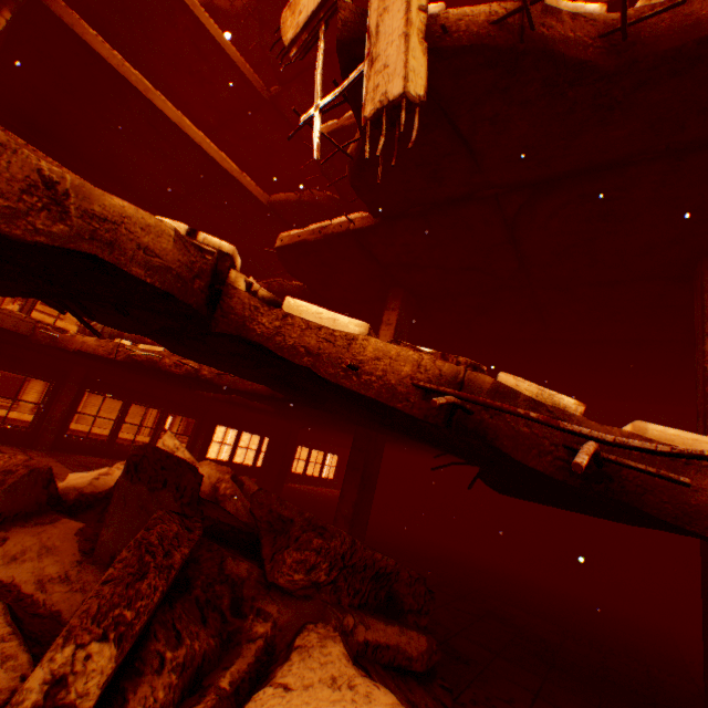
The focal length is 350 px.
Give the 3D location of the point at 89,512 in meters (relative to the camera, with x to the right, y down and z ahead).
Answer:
(-2.36, 1.41, 3.15)

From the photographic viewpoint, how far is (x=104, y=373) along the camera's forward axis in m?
11.8

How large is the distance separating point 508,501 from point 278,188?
1475 cm

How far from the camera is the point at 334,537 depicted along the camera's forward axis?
2.53 metres

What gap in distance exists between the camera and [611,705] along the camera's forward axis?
13.5ft

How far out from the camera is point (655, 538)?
31.6 ft

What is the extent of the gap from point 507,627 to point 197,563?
5547 mm

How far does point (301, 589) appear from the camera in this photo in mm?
2420

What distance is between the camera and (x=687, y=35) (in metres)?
2.47

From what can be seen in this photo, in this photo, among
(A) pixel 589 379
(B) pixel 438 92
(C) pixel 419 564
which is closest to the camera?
(B) pixel 438 92

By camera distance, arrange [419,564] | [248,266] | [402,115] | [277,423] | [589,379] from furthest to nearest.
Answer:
[248,266] → [277,423] → [589,379] → [419,564] → [402,115]

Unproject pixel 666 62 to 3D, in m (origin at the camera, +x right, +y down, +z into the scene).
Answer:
(2.34, -2.18, 2.65)

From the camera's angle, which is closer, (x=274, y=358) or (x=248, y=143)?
(x=274, y=358)

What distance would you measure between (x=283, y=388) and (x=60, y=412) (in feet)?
34.1

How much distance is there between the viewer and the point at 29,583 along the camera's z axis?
235cm

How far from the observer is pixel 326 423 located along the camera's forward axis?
27.8ft

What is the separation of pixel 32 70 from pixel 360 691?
1308cm

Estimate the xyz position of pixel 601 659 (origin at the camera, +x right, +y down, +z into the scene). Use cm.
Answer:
(377, 466, 539)

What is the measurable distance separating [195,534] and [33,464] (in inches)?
75.8

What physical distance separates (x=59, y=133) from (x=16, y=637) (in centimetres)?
1329

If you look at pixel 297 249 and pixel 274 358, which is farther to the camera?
pixel 297 249

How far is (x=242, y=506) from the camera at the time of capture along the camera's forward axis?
14.6 ft
